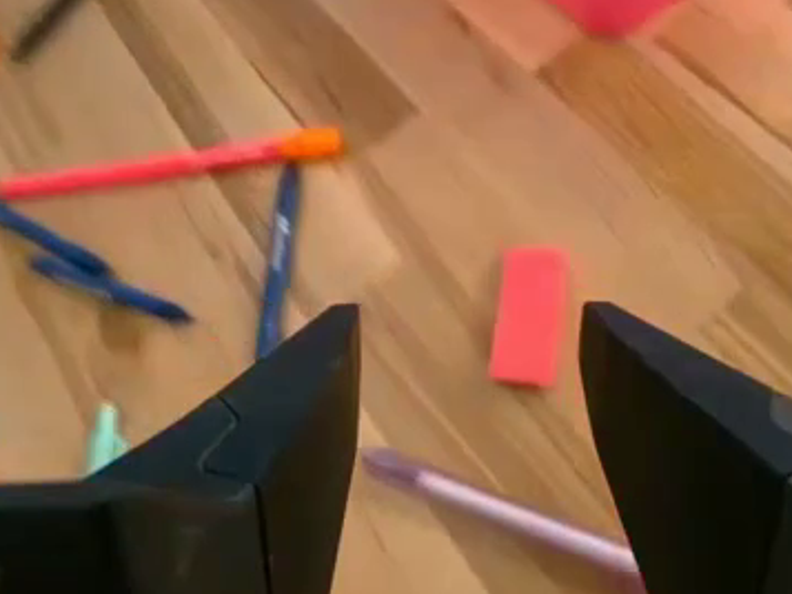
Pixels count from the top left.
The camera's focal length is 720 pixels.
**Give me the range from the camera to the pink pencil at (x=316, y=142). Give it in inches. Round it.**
Approx. 12 in.

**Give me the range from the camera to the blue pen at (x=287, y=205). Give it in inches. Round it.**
Approx. 12 in.

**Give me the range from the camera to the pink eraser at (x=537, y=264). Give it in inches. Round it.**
Approx. 10 in.

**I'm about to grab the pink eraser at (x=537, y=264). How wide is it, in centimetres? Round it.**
Approx. 2 cm.

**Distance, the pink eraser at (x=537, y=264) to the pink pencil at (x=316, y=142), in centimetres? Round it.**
Approx. 11 cm.

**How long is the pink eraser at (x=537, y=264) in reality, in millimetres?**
Approx. 50 mm.

